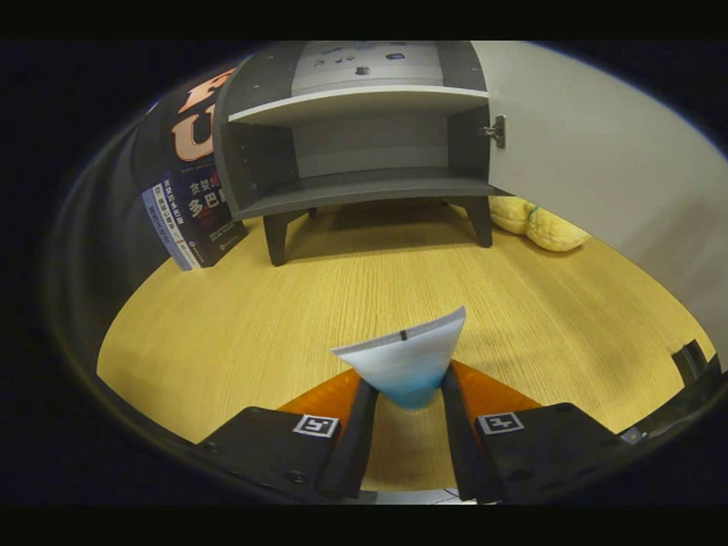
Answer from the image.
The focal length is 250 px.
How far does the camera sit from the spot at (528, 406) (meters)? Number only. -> 0.074
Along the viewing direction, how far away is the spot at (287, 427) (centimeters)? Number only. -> 7.0
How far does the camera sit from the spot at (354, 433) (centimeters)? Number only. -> 7.4
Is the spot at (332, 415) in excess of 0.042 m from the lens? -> Yes.
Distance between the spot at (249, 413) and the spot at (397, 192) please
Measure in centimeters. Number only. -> 30.3
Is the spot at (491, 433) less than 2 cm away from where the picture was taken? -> No.
